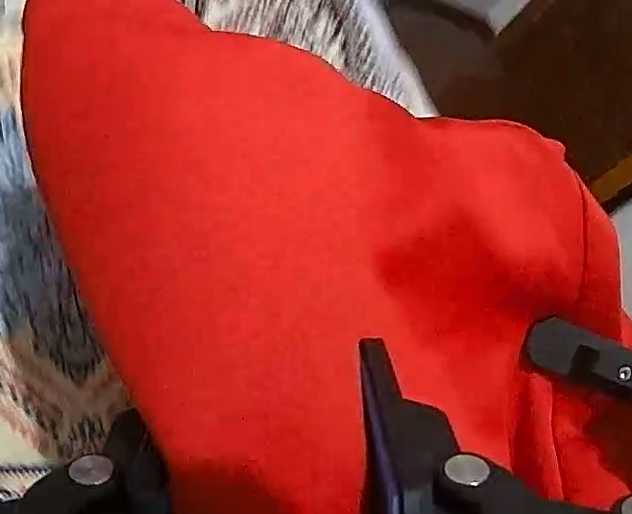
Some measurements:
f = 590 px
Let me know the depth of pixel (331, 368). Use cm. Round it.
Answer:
11
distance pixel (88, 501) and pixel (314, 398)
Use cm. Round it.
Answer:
4
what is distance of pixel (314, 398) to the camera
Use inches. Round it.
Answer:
4
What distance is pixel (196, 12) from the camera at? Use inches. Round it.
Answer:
16
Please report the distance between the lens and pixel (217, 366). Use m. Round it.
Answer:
0.10
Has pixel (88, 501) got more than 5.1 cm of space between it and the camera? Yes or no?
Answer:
yes
